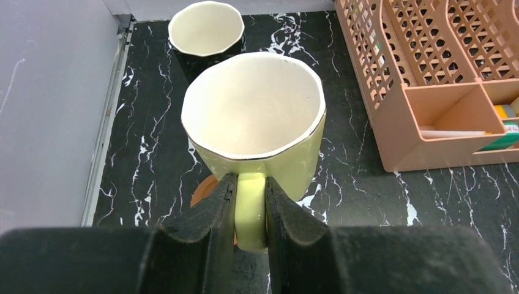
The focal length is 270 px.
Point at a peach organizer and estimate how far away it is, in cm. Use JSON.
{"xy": [467, 78], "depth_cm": 29.0}
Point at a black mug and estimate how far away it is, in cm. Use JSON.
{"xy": [206, 27], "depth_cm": 29.2}
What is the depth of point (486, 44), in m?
0.404
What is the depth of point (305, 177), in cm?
17.0
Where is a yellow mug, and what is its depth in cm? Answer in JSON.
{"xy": [253, 116], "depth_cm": 18.0}
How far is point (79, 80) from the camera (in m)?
0.379
